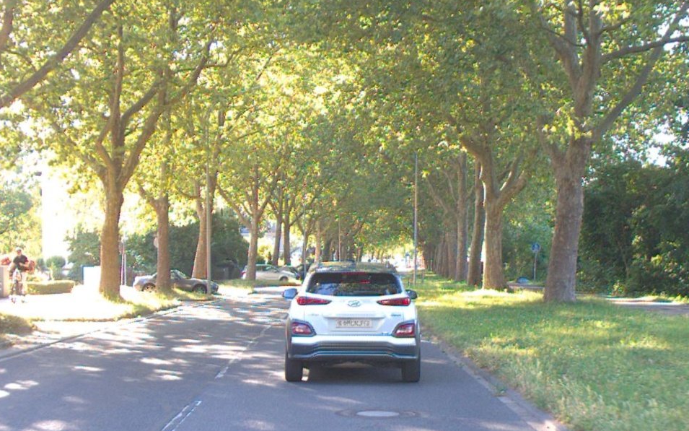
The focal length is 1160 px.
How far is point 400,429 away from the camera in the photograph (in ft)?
35.8

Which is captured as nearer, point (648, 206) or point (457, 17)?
point (457, 17)

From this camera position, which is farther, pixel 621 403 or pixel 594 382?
pixel 594 382

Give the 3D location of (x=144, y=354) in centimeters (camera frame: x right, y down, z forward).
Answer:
(-341, 226, 1982)

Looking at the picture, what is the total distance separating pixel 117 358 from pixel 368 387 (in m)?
5.82

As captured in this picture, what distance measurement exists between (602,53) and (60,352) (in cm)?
2177

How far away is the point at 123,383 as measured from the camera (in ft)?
49.7

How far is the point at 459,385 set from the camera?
15078mm

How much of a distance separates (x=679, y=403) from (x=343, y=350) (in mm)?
4647

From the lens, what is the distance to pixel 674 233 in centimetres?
4443

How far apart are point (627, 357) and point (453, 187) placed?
64517mm

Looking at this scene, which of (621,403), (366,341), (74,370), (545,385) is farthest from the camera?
(74,370)

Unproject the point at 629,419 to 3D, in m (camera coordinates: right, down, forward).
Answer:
(2.47, 1.68, 10.01)

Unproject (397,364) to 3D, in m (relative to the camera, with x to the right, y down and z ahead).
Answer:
(0.69, 1.83, 14.98)

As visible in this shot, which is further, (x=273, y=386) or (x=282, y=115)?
(x=282, y=115)

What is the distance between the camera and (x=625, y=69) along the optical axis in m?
36.2

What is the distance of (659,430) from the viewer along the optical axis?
31.2 ft

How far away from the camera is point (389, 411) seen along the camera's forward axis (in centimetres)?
1227

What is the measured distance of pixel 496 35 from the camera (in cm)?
2833

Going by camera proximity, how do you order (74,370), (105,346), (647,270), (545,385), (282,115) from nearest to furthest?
(545,385) → (74,370) → (105,346) → (647,270) → (282,115)

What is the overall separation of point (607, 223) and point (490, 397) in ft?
137

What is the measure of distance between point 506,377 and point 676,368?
2331 mm

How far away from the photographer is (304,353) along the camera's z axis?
1455 centimetres
